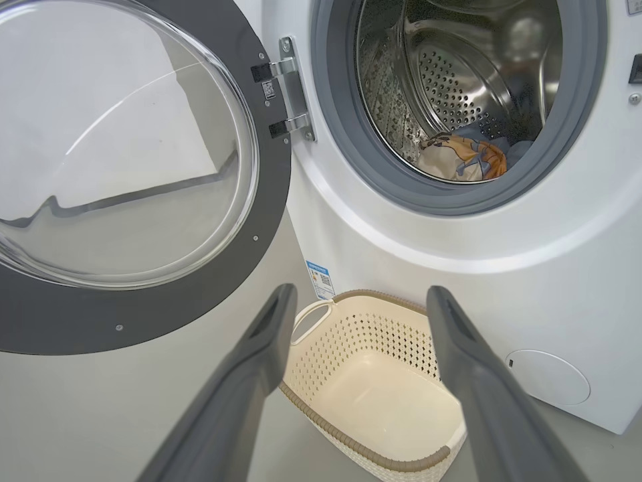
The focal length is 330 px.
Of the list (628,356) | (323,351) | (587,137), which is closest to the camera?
(587,137)

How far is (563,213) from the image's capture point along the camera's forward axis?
299 mm

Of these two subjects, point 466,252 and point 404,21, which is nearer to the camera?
point 466,252

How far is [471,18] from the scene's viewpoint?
52.6cm

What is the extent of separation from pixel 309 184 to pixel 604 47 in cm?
39.2

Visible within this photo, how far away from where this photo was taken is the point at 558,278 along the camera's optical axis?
1.041 feet

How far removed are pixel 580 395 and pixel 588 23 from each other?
0.400m

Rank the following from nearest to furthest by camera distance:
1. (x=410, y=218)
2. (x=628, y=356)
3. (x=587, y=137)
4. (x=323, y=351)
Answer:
(x=587, y=137), (x=628, y=356), (x=410, y=218), (x=323, y=351)

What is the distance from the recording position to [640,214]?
0.241m

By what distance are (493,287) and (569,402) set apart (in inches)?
7.26

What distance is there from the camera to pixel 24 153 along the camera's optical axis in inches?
13.91

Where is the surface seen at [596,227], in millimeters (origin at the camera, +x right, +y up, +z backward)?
(249, 12, -274)

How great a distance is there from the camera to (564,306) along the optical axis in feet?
1.074

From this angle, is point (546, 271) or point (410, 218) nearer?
point (546, 271)

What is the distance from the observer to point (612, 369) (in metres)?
0.321

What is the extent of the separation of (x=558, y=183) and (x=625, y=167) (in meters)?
0.054

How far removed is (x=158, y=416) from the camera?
1.914 feet

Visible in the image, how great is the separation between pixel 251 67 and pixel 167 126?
0.409 ft

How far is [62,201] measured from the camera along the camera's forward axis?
384mm

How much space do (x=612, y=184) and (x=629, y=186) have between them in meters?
0.013

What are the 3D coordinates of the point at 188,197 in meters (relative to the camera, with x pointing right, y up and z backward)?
(-0.173, 0.058, -0.449)

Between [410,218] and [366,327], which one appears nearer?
[410,218]

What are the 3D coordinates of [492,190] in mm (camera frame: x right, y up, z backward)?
(186, 55, -342)
